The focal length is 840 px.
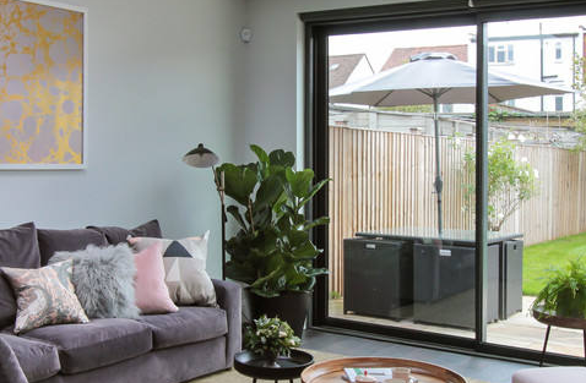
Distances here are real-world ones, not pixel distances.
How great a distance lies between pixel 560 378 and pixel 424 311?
2.42 metres

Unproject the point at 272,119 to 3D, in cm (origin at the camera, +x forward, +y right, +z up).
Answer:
(674, -16, 58)

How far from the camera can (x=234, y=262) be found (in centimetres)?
613

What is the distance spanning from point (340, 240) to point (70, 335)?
2949 millimetres

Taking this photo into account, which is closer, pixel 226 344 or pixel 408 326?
pixel 226 344

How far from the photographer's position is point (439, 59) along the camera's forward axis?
620cm

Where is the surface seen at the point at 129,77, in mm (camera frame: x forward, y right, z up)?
(5846, -1141, 789)

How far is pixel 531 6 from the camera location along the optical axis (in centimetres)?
576

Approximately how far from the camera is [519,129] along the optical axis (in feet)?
19.3

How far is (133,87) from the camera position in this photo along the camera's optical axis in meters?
5.87

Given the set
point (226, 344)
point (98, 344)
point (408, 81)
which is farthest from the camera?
point (408, 81)

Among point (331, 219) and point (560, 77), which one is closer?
point (560, 77)

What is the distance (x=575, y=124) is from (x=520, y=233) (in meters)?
0.83

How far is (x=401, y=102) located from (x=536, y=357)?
211 cm

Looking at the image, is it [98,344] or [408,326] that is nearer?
[98,344]

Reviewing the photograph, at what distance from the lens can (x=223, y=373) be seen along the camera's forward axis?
526 centimetres

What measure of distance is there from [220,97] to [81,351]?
9.85ft

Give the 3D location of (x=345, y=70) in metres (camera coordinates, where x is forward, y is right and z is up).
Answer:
(6.72, 0.41, 0.96)

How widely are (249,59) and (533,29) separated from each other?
227 centimetres

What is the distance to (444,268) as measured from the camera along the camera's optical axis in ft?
20.4

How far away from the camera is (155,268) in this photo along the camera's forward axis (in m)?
5.09

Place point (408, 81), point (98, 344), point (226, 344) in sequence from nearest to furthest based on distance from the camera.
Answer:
point (98, 344) < point (226, 344) < point (408, 81)

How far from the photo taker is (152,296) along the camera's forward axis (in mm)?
4978
